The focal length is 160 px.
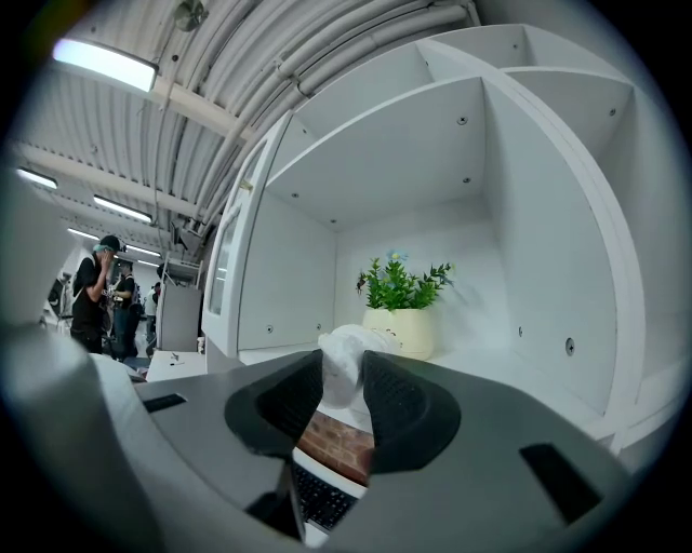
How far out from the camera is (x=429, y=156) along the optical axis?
20.9cm

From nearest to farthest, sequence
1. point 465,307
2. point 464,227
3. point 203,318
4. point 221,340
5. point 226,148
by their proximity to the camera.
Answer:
1. point 221,340
2. point 465,307
3. point 464,227
4. point 203,318
5. point 226,148

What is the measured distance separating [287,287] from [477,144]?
41.4cm

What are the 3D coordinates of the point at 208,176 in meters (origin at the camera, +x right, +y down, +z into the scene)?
(-1.407, -0.970, 1.243)

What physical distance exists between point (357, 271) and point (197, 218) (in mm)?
2981

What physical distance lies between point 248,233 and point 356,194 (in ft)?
0.729

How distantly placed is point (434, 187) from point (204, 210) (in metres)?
2.839

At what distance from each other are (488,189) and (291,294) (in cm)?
43.0

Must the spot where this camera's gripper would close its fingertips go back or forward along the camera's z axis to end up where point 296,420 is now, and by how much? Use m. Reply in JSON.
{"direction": "back", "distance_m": 0.041}

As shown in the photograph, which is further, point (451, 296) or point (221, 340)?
point (451, 296)

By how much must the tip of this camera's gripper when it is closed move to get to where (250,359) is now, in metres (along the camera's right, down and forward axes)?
(-0.128, 0.072, 0.090)

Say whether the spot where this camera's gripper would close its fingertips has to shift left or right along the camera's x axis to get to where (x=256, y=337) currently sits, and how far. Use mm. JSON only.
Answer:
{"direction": "left", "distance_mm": 144}

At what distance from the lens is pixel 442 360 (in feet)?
0.703

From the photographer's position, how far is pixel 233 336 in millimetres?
217

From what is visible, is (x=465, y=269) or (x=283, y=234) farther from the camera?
(x=283, y=234)

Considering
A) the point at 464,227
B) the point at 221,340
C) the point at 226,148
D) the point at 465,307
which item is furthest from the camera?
the point at 226,148

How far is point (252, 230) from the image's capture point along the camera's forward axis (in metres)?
0.271

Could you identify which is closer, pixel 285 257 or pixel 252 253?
pixel 252 253

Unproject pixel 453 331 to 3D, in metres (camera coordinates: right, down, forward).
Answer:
(0.198, 0.110, 0.258)

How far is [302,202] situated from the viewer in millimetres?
343

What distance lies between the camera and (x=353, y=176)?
269 mm

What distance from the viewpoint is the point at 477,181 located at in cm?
23.7

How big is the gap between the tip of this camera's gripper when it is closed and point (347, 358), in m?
0.013

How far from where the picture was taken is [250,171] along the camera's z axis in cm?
43.3

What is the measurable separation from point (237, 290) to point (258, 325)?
72 millimetres

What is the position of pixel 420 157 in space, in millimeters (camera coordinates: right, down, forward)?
(117, -180, 214)

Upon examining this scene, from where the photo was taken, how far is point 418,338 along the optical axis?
8.60 inches
